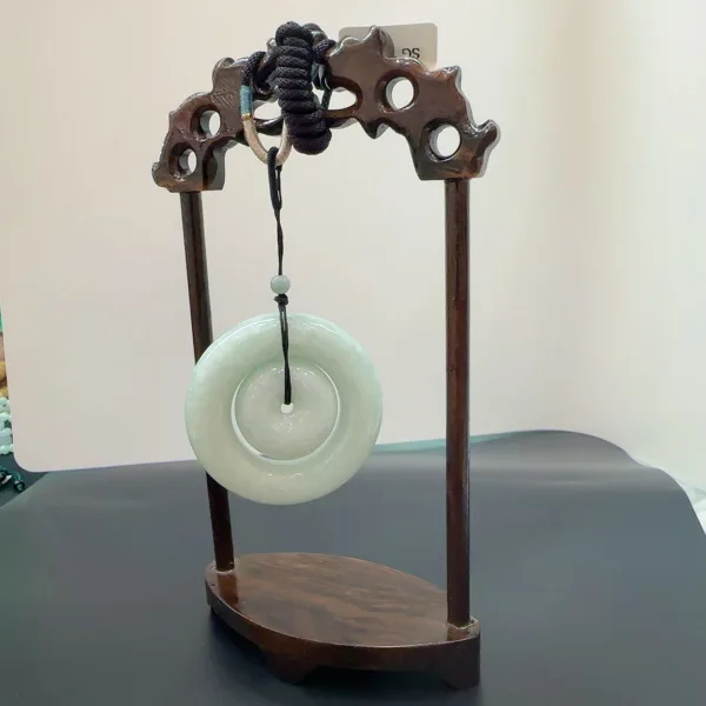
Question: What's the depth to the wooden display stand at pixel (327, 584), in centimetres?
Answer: around 36.6 centimetres

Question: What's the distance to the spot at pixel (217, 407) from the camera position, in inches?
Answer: around 12.9 inches

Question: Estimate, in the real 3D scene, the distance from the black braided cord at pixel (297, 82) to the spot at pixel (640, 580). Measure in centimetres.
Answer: around 20.5 centimetres

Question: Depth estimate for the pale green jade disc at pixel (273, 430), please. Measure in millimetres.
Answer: around 325 millimetres

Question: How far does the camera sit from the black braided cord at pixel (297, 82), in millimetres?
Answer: around 313 millimetres

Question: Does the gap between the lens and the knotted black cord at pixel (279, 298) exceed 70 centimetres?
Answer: no

